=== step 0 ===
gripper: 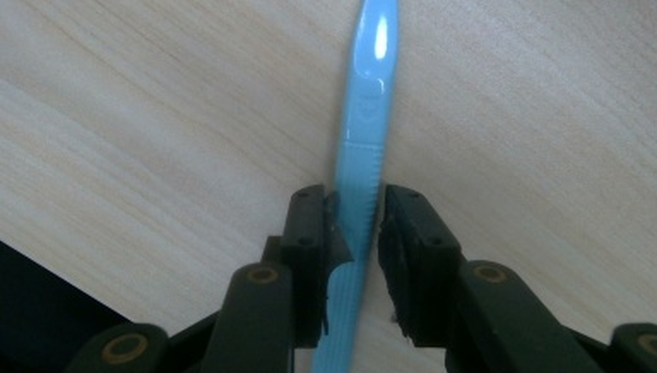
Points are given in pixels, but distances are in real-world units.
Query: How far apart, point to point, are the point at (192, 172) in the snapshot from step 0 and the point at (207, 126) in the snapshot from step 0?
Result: 1.6 cm
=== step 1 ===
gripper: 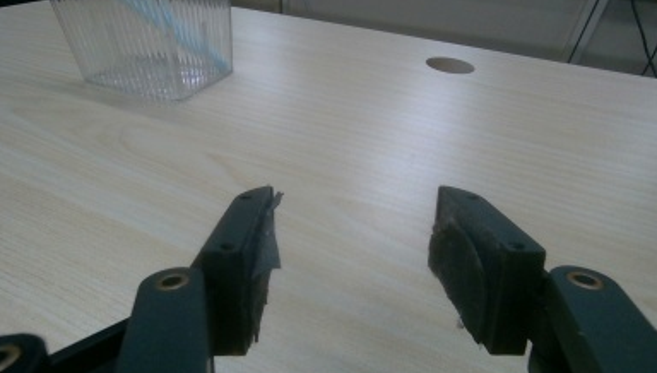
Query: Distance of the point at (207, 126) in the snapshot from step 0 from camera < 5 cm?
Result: no
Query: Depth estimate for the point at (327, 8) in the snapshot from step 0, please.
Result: 10.1 cm
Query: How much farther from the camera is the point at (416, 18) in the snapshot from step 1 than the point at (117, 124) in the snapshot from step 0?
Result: 135.9 cm
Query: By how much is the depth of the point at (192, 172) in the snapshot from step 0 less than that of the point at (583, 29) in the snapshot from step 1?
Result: 115.9 cm
